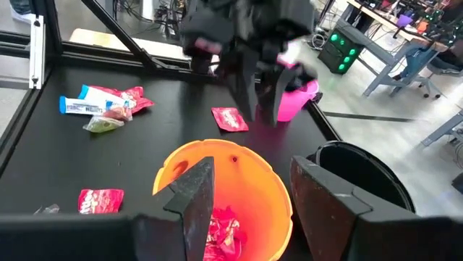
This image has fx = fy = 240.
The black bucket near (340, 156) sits 16 inches from the gripper's fingertips.
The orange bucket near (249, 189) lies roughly 11 inches from the fingertips.
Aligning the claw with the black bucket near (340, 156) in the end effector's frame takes 8 inches right and 6 inches down.
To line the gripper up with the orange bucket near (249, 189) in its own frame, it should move 1 inch to the right and 6 inches down.
